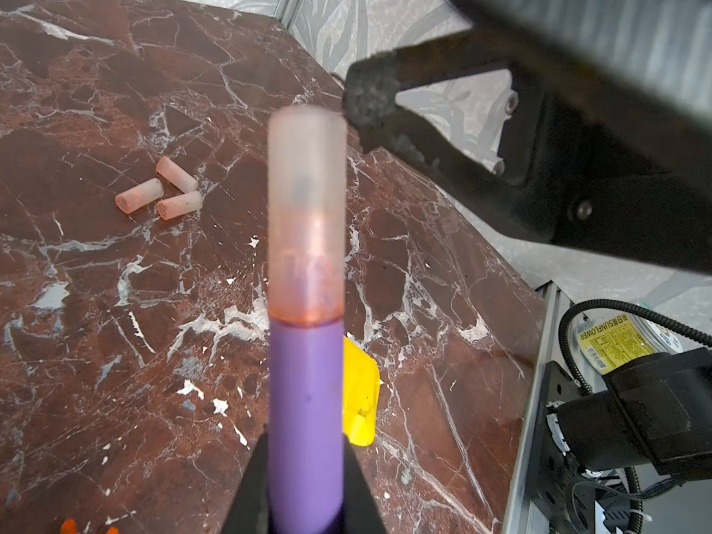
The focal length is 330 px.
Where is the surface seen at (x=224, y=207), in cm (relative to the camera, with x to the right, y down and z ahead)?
(-12.8, -5.4, 30.8)

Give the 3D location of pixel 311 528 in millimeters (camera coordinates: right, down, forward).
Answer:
(-9, 45, 61)

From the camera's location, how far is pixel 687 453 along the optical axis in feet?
1.005

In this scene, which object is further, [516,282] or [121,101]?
[516,282]

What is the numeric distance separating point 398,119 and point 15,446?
224 mm

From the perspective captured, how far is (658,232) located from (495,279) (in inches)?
18.86

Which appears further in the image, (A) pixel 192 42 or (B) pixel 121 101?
(A) pixel 192 42

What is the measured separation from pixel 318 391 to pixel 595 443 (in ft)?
1.337

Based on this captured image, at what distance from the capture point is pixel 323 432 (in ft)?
0.202

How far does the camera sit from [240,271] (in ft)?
0.918

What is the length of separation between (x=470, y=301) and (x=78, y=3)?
1.926 ft

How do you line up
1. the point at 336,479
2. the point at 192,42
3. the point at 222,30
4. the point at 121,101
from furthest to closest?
the point at 222,30
the point at 192,42
the point at 121,101
the point at 336,479

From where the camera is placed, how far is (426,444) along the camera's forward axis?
11.88 inches

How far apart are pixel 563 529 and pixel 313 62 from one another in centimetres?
70.7

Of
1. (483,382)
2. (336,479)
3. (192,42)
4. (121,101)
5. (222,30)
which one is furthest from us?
(222,30)

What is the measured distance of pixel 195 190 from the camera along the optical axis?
0.961 feet

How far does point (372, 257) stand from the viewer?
402mm

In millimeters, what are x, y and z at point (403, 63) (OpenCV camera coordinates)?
(12, -50, 90)

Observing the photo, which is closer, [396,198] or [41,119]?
[41,119]

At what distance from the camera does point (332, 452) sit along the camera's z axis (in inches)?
2.49

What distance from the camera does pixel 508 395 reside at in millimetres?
408

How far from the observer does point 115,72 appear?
0.317 metres

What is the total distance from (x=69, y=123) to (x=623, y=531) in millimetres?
652
